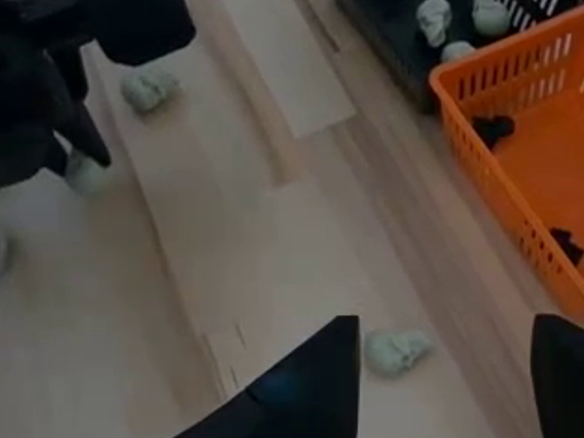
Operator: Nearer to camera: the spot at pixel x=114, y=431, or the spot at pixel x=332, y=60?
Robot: The spot at pixel x=114, y=431.
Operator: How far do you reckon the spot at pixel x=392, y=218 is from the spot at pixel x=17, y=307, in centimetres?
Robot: 20.6 centimeters.
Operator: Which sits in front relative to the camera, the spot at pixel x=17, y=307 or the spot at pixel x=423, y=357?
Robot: The spot at pixel x=423, y=357.
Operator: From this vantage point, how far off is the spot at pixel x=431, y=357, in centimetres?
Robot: 29.4 centimeters.
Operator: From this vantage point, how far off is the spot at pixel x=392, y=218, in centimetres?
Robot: 33.5 centimeters.
